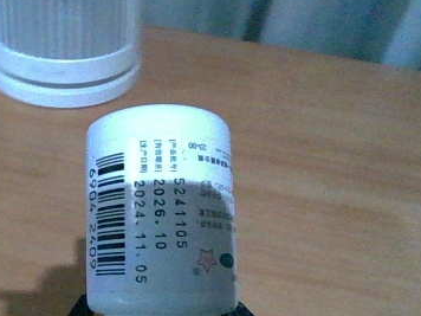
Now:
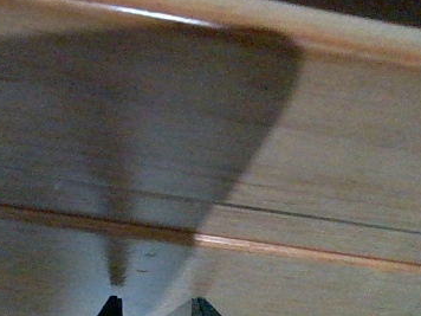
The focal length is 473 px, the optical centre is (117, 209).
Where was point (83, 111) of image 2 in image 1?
out of view
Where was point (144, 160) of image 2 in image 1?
out of view
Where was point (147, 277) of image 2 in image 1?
out of view
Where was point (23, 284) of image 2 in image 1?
out of view
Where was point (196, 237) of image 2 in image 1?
out of view
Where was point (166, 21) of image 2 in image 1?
out of view
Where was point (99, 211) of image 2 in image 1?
out of view
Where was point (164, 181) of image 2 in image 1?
out of view
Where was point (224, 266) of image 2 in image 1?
out of view
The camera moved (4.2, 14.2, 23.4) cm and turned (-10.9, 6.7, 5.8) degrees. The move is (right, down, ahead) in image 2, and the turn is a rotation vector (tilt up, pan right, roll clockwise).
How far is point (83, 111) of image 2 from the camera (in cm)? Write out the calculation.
In image 1: out of view, so can't triangulate
Depth ~ 5.6 cm
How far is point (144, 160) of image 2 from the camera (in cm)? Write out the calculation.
In image 1: out of view, so can't triangulate
Depth ~ 6.2 cm
